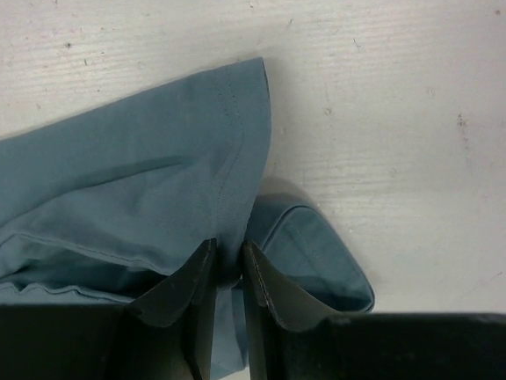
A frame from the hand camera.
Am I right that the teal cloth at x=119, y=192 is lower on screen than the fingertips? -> No.
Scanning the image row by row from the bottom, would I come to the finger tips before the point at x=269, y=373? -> No.
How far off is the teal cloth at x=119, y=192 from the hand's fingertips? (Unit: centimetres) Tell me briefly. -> From the fingertips, the distance to the teal cloth at x=119, y=192 comes to 7.6 centimetres.
